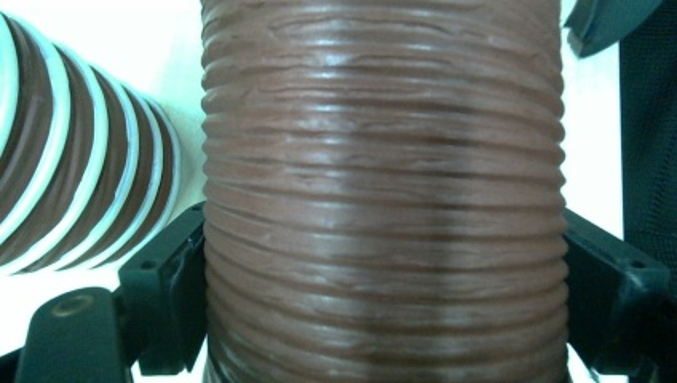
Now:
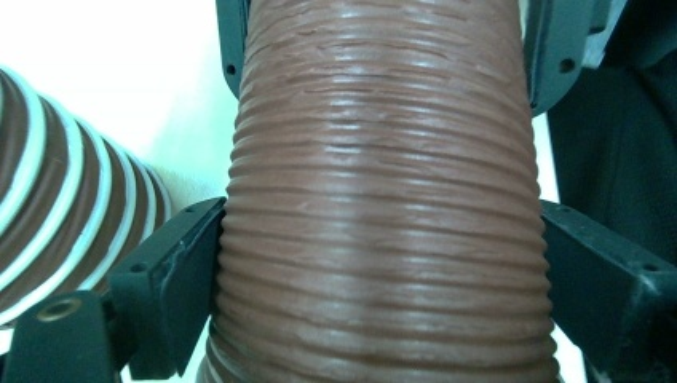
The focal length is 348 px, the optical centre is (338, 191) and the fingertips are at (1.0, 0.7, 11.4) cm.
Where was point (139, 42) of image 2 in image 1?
out of view
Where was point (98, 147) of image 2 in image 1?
[88, 80]
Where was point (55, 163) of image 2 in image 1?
[36, 102]
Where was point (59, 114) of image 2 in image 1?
[36, 41]
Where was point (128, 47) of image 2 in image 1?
out of view
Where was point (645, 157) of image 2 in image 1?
out of view
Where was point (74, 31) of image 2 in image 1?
out of view
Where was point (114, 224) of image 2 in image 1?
[117, 168]
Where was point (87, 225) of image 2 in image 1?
[87, 168]
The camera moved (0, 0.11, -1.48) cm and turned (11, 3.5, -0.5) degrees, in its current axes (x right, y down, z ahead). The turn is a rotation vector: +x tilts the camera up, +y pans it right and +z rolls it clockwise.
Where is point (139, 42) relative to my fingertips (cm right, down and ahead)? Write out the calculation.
Same point in image 1: out of view, so can't triangulate
Depth by eye ≈ 21.7 cm
Right of the camera ≈ -12.6 cm
Down from the camera ≈ -9.5 cm
From the fingertips = (right, down, depth) - fingertips = (-12.6, -9.5, 21.7) - (1.0, 0.7, 11.4) = (-13.6, -10.2, 10.3) cm
If I closed now, would that point be between the fingertips? no
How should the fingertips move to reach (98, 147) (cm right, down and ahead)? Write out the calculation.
Same point in image 1: (88, 80)
Lens distortion: small
Corrected for the turn = (88, 80) rotated by (-11, -3.5, 0.5) degrees = (67, 145)
Disparity in x = 67 - 98 = -31 px
Pixels from centre = 67 - 338 = -271 px
Depth = (focal length * move right - pixels from centre * move ahead) / disparity = (348 * 0 - (-271) * (-1.48)) / (-31) = (0 - 401.08) / (-31) = -401.08 / (-31) = 12.9 cm
Right of the camera = (x - centre x) * depth / focal length = (98 - 338) * 12.9 / 348 = -8.9 cm
Down from the camera = (y - centre y) * depth / focal length = (147 - 191) * 12.9 / 348 = -1.6 cm
From the fingertips = (right, down, depth) - fingertips = (-8.9, -1.6, 12.9) - (1.0, 0.7, 11.4) = (-9.9, -2.3, 1.5) cm
If I closed now, would that point be between the fingertips? no
